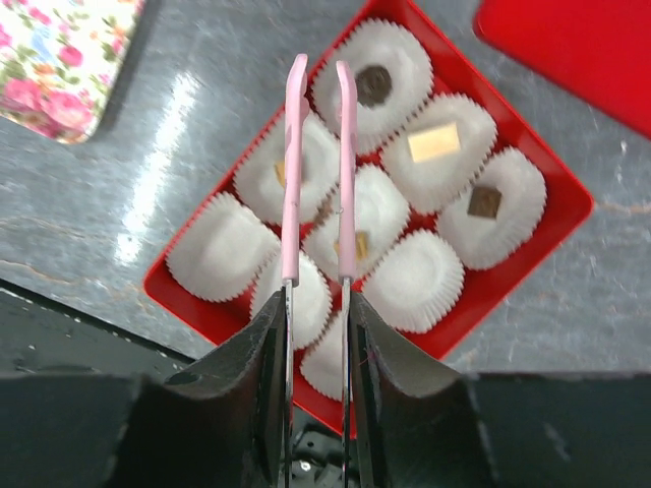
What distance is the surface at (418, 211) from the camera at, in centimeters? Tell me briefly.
The depth of the surface at (418, 211) is 30.1 centimeters.
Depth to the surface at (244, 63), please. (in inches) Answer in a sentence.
In camera coordinates, the surface at (244, 63) has a depth of 11.3 inches.
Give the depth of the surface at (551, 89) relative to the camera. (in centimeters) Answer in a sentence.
The range from the camera to the surface at (551, 89) is 30.0 centimeters.
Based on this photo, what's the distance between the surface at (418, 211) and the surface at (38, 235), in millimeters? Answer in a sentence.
The vector from the surface at (418, 211) to the surface at (38, 235) has a length of 301 millimeters.
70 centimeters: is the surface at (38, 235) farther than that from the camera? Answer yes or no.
no
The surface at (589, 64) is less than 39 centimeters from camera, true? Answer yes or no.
yes
